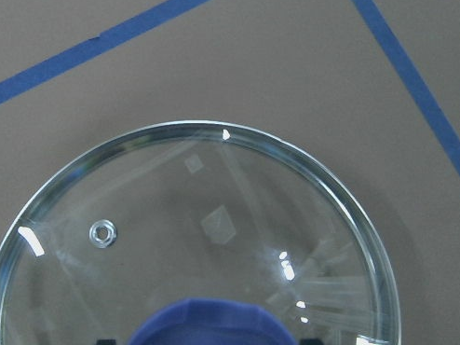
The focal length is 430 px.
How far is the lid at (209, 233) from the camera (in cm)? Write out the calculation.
Actual size ≈ 17.4 cm
Edge pixels: (7, 233), (375, 233)
Size in pixels = 375 - 7 = 368 px
Depth = focal length * actual size / size in pixels = 430 * 17.4 / 368 = 20.3 cm
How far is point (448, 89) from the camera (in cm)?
22.6
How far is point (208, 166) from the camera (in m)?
0.213
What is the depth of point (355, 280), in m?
0.206
